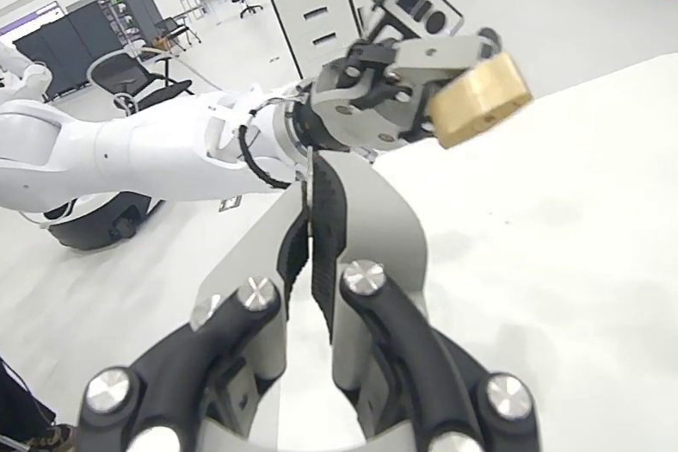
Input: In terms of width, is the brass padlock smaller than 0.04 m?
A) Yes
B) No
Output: A)
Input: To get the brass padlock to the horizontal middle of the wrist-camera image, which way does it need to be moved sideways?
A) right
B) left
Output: B)
